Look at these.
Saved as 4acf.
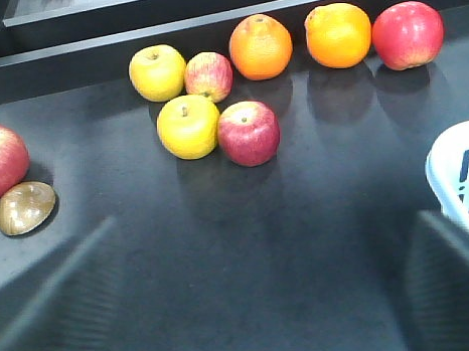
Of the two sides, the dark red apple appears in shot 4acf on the right.
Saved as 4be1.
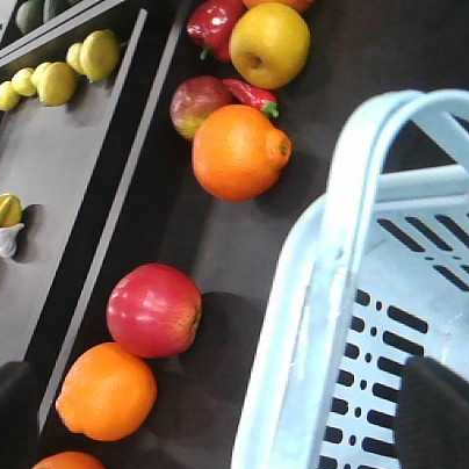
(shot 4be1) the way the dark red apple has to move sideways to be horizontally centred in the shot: right.
